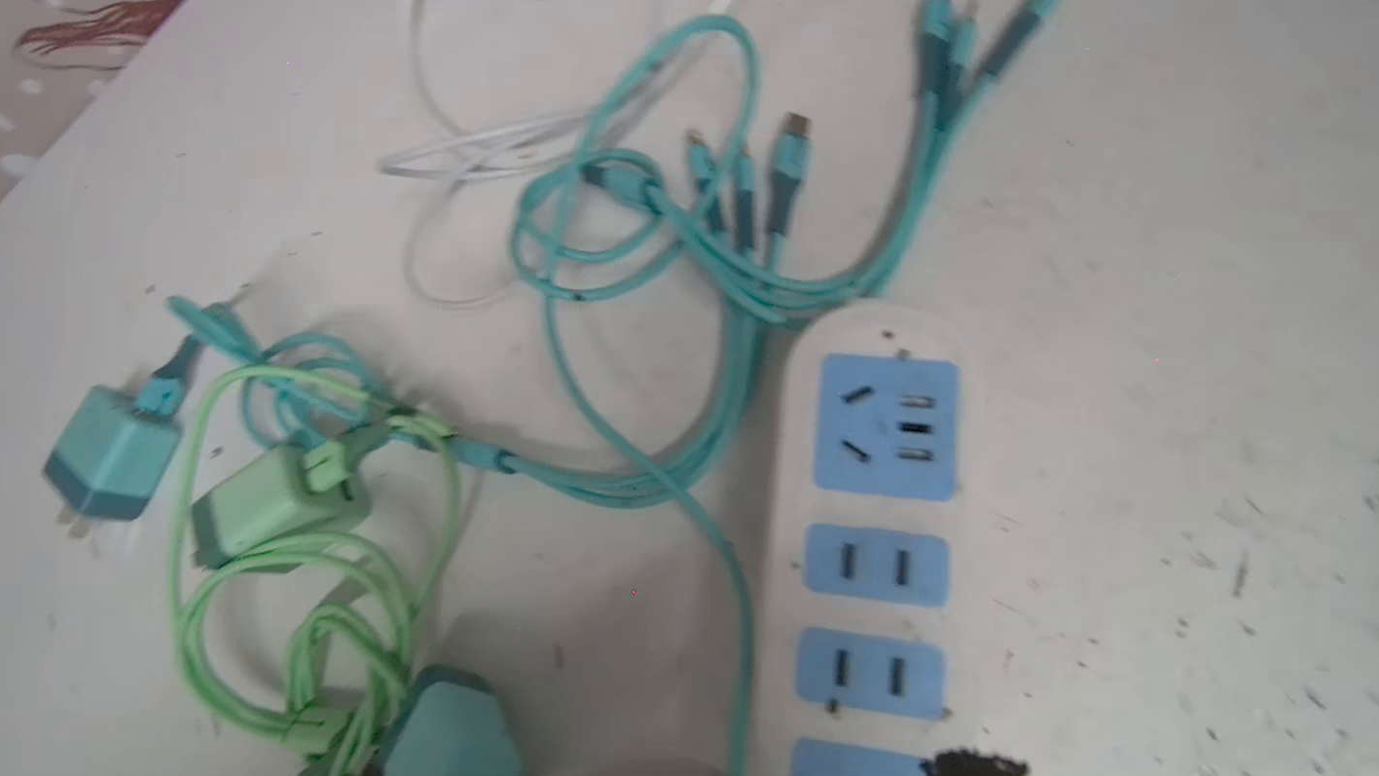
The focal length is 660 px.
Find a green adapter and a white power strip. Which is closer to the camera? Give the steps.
Green adapter: pixel (298, 490), depth: about 23.3 cm
White power strip: pixel (855, 660), depth: about 15.9 cm
Compare the depths: 15.9 < 23.3
Closer: white power strip
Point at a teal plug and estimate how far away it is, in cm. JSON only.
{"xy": [116, 445], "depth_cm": 28.6}
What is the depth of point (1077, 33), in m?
0.20
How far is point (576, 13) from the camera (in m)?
0.27
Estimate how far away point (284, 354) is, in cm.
29.5
